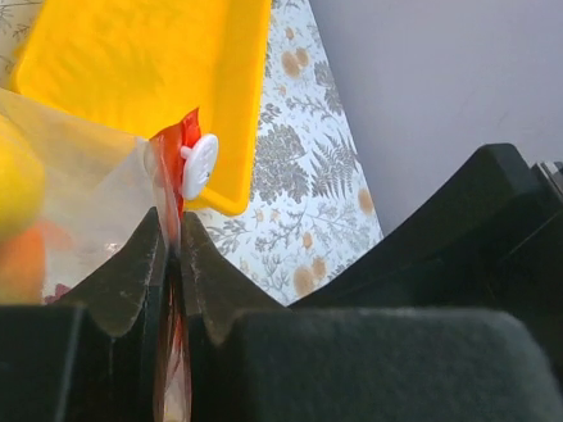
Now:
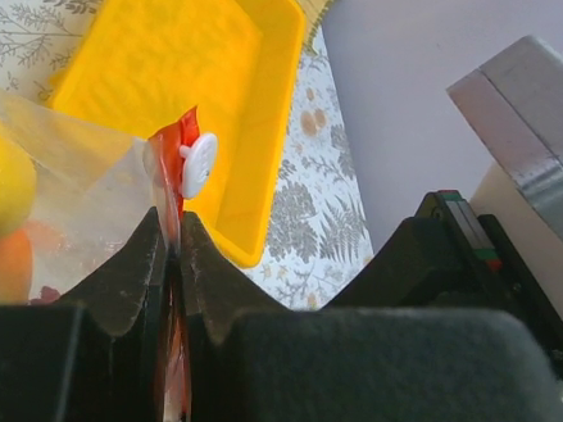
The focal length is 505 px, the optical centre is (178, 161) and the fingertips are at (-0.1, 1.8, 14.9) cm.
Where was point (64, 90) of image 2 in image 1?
[29, 59]
